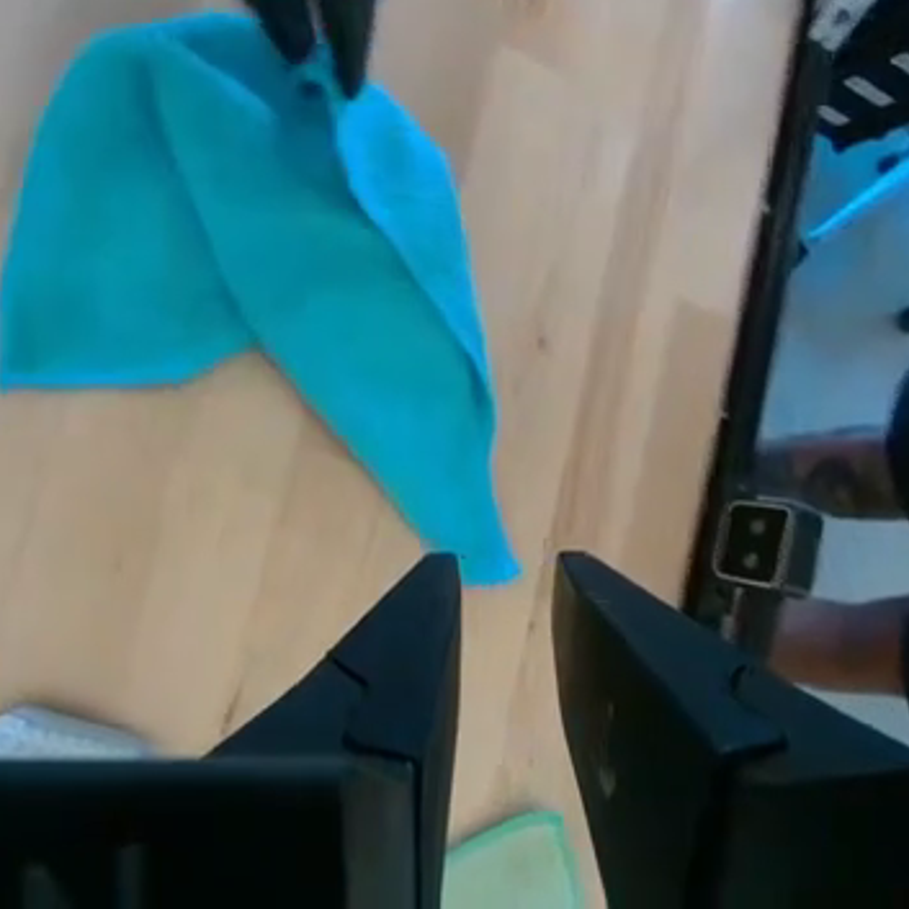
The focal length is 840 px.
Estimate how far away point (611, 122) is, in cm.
44.8
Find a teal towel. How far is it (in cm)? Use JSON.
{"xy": [240, 225], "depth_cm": 36.2}
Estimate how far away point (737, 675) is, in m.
0.072
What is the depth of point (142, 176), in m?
0.346
